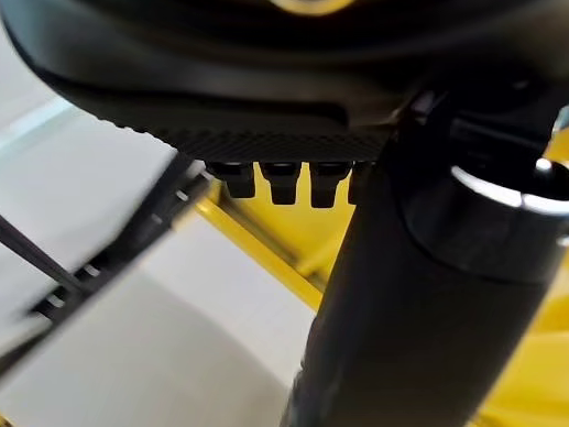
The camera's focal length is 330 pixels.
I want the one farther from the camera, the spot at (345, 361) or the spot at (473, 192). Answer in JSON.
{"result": "spot at (345, 361)"}
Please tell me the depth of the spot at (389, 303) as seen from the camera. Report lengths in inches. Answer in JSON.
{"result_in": 2.6}
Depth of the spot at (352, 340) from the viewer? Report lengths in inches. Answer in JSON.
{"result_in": 2.8}
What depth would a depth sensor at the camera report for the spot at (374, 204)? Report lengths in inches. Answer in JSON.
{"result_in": 2.5}
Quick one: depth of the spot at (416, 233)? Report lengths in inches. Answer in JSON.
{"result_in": 2.3}
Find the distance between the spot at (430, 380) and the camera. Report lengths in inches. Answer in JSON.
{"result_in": 2.5}
